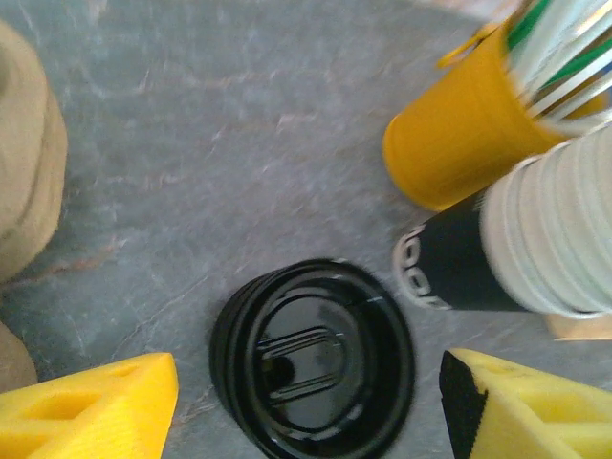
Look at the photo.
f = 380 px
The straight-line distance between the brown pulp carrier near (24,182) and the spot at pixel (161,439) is 0.099 metres.
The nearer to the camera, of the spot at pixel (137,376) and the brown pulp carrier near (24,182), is the spot at pixel (137,376).
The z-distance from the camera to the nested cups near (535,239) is 0.169 metres.
